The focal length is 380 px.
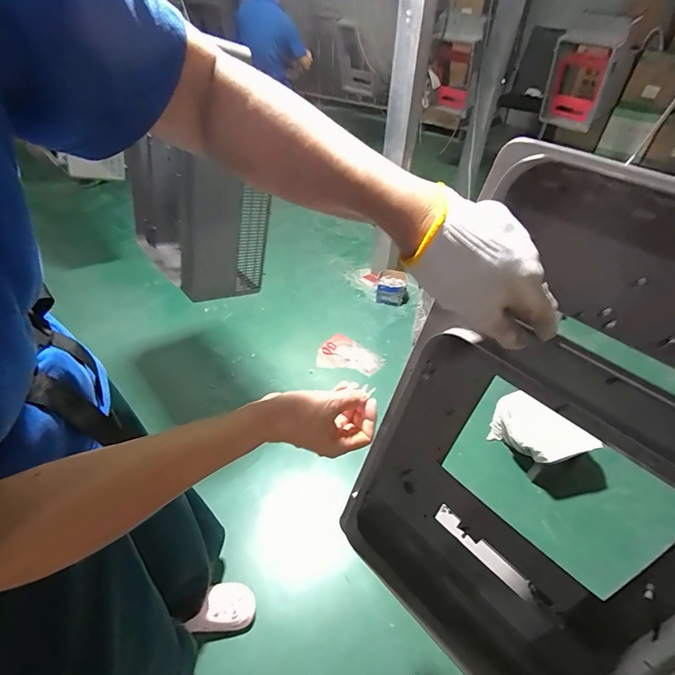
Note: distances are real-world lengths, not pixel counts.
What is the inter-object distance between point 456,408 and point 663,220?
0.324m

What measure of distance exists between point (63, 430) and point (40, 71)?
11.84 inches

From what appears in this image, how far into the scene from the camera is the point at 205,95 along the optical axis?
30.8 cm

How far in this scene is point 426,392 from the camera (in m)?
0.582

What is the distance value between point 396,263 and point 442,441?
4.703ft

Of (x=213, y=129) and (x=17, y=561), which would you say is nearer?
(x=17, y=561)

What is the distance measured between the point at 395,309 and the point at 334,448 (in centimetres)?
152.1

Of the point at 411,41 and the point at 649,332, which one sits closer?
the point at 649,332

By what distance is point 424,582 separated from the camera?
0.602 metres

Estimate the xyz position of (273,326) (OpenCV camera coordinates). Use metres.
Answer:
(-0.297, -0.049, 1.805)

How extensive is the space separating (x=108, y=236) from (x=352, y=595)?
6.983 ft

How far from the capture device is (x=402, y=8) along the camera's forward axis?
4.253 feet

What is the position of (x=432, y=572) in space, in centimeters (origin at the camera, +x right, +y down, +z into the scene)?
(15.7, 38.9, 60.5)

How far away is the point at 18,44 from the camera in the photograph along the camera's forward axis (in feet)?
0.770

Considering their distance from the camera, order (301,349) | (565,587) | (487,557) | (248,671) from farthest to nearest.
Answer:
(301,349), (248,671), (487,557), (565,587)

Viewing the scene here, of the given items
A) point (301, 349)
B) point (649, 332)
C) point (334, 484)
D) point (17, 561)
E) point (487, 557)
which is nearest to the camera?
point (17, 561)

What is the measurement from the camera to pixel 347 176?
0.285 metres

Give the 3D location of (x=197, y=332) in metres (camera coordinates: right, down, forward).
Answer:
(-0.646, -0.020, 1.792)

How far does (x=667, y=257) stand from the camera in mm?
366

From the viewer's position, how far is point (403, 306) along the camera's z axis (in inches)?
73.96

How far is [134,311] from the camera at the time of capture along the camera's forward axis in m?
1.826

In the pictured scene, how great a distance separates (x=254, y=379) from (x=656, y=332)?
55.13 inches

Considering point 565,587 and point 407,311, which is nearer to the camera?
point 565,587
